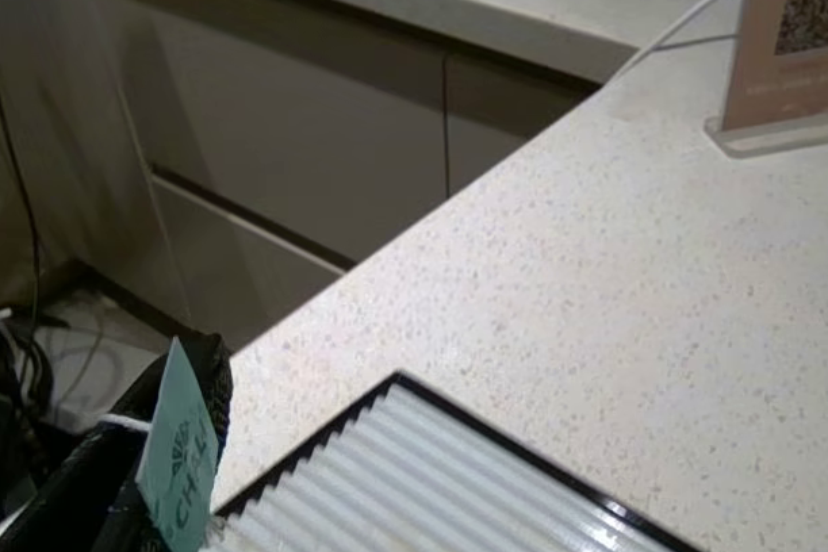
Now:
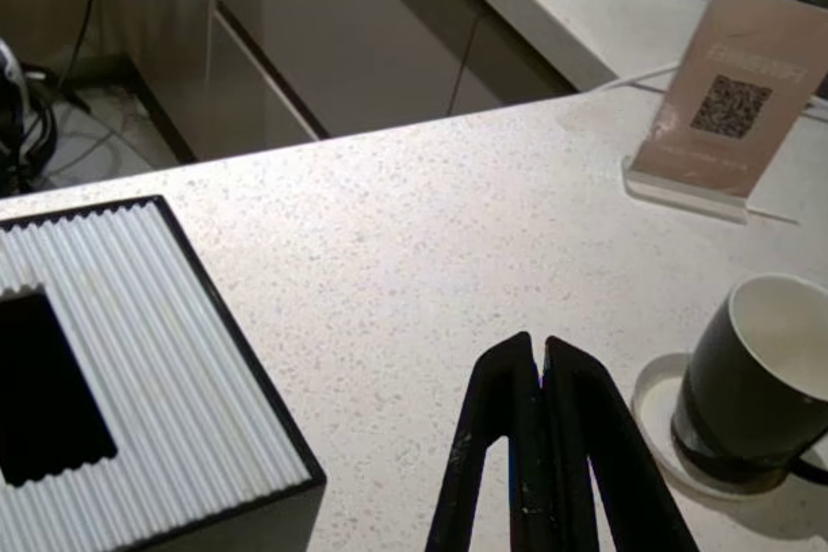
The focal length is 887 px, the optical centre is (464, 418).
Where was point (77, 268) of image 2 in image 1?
[368, 527]
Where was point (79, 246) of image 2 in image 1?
[348, 494]
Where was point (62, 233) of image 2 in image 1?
[314, 484]
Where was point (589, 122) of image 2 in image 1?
[643, 103]
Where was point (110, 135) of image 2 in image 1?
[99, 340]
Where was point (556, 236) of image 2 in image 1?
[693, 232]
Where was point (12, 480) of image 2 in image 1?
out of view
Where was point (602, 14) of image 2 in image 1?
out of view
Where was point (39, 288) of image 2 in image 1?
out of view
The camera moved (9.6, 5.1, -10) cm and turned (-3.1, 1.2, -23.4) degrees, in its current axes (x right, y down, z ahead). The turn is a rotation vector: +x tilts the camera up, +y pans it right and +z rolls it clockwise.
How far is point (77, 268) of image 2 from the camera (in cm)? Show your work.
In image 1: (368, 527)
Lens distortion: small
With the camera's turn undone = (368, 527) rotated by (3.1, -1.2, 23.4) degrees = (324, 429)
Disparity in x = 324 - 77 = 247 px
Pixels from centre = 324 - 464 = -140 px
Depth = (focal length * move right - pixels from centre * move ahead) / disparity = (887 * 9.6 - (-140) * (-10)) / 247 = (8515.2 - 1400) / 247 = 7115.2 / 247 = 28.8 cm
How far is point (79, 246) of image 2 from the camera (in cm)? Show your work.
In image 1: (348, 494)
Lens distortion: small
With the camera's turn undone = (348, 494) rotated by (3.1, -1.2, 23.4) degrees = (319, 391)
Disparity in x = 319 - 79 = 240 px
Pixels from centre = 319 - 464 = -145 px
Depth = (focal length * move right - pixels from centre * move ahead) / disparity = (887 * 9.6 - (-145) * (-10)) / 240 = (8515.2 - 1450) / 240 = 7065.2 / 240 = 29.4 cm
